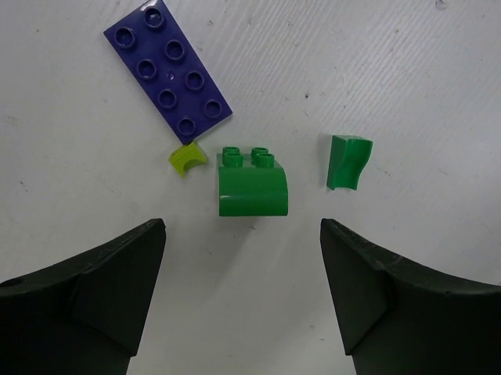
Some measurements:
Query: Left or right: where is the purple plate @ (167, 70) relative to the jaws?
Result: Left
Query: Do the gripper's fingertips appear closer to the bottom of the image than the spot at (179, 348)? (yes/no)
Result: No
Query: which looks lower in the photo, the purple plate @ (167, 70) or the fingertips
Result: The fingertips
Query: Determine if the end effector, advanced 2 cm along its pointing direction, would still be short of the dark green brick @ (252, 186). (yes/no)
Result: No
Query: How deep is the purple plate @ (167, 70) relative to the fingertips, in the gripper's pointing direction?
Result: 0.058 m
